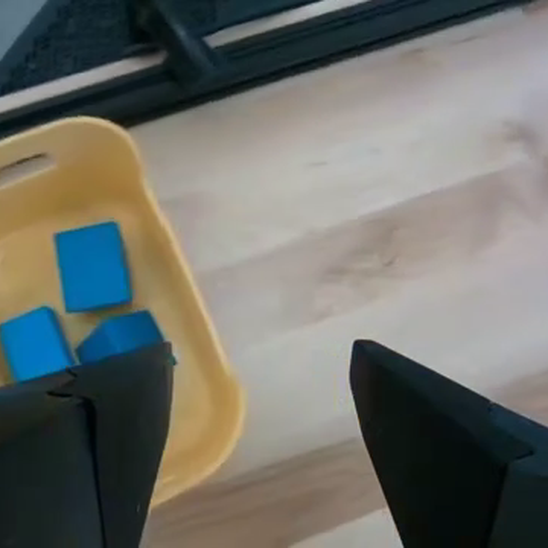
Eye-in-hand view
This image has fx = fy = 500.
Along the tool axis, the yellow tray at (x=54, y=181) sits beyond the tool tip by 144 mm.
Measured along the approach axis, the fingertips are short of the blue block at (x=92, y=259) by 129 mm.
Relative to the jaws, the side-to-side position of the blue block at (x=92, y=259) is 70 mm to the left.
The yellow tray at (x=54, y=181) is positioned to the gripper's left.
